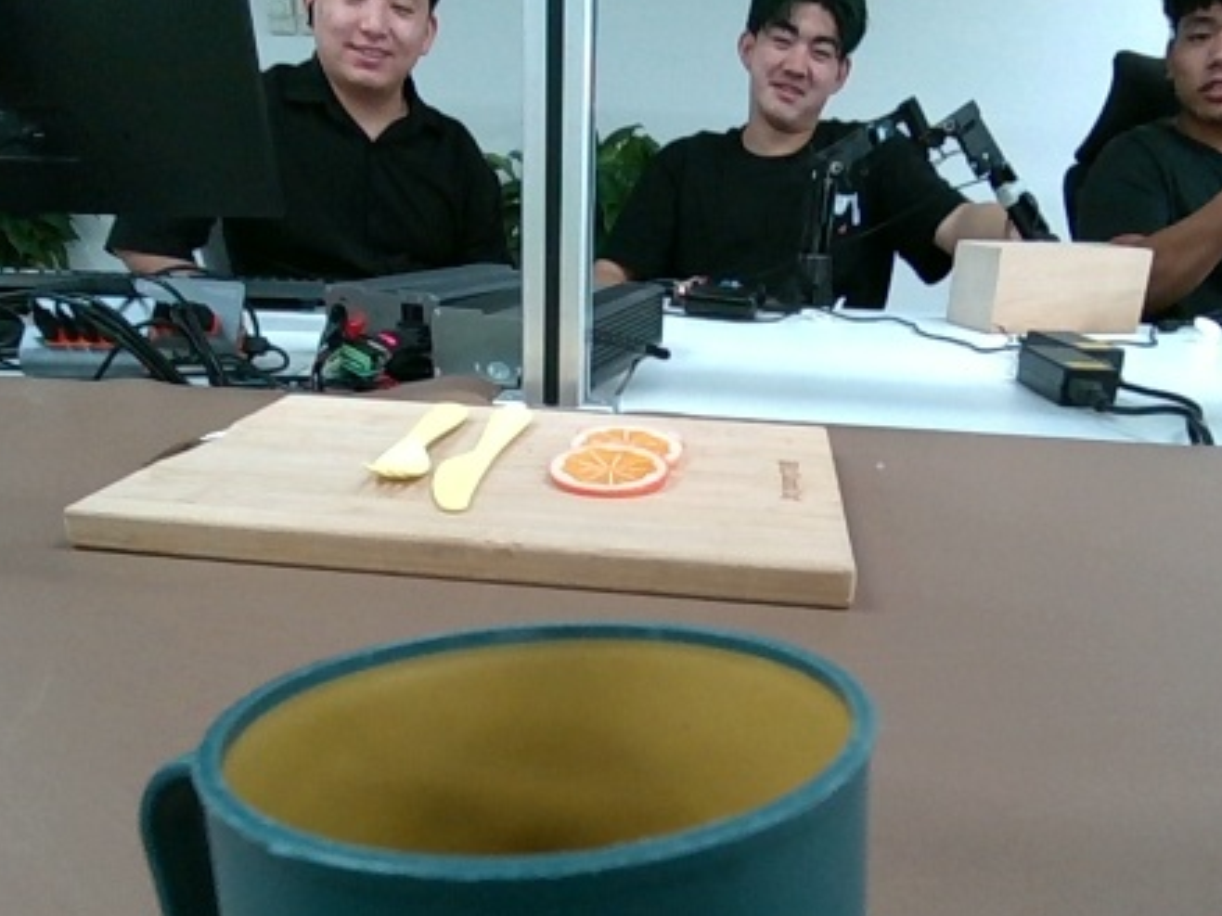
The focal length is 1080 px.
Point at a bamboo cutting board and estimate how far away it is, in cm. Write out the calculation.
Position in the image: (744, 524)
Endpoints: (131, 473), (845, 518)
Span in the image = √((845 − 131)² + (518 − 473)²) = 715 px
Real span ≈ 32.9 cm
Depth = focal length × real span / span in the image = 1080 × 32.9 / 715 = 49.7 cm
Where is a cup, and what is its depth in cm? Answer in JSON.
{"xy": [521, 878], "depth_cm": 9.4}
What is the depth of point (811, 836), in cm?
10.7
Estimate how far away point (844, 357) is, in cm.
102.7
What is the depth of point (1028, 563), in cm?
47.6
